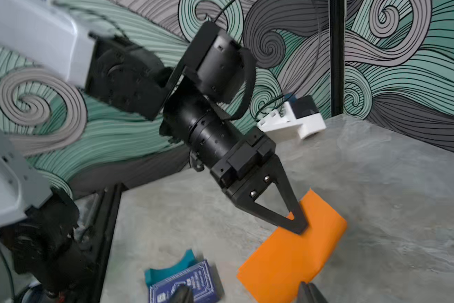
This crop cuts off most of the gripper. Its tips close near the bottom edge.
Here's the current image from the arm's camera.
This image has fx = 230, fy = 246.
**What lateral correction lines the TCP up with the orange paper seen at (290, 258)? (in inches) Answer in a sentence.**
The lateral move that lines the hand up with the orange paper seen at (290, 258) is 1.8 inches to the right.

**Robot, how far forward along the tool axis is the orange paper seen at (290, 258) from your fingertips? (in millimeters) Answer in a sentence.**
In the pointing direction, the distance still to close between the jaws and the orange paper seen at (290, 258) is 109 millimeters.

